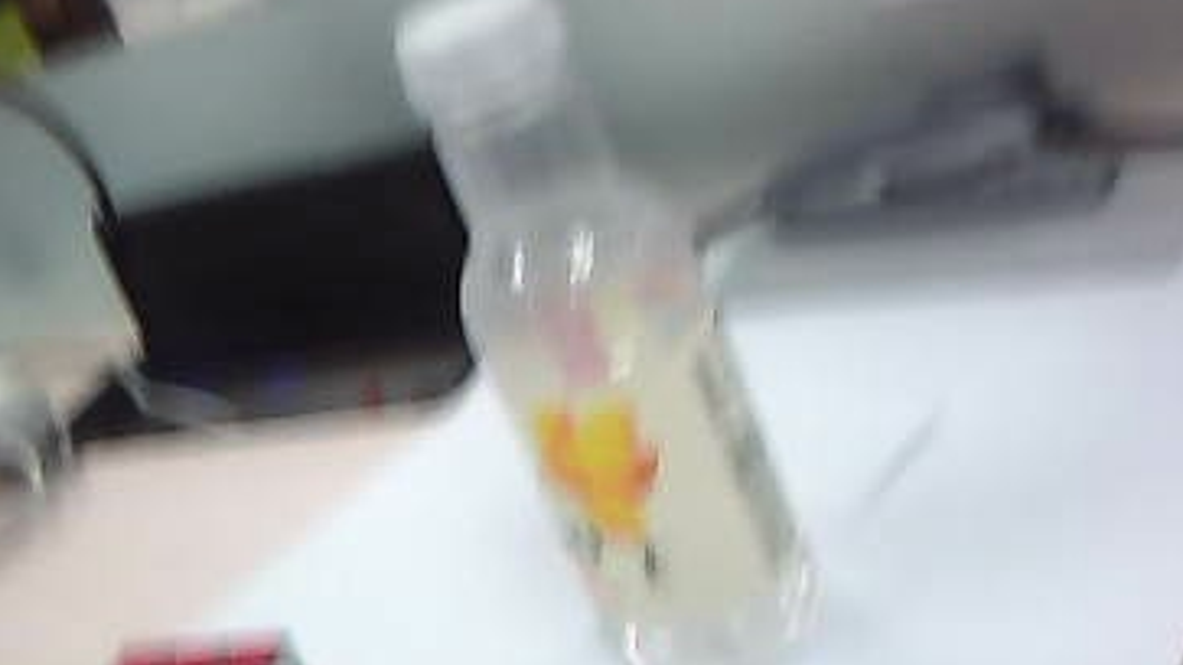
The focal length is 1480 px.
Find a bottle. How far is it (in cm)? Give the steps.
Pixel: (588, 311)
Edge pixels: (487, 368), (705, 291)
Span in the image = √((705 − 487)² + (368 − 291)²) = 231 px
Physical span ≈ 6.0 cm
Depth = focal length × physical span ÷ span in the image = 1480 × 6.0 ÷ 231 = 38.4 cm
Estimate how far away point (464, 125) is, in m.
0.361
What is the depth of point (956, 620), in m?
0.409
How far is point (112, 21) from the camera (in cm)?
107.2
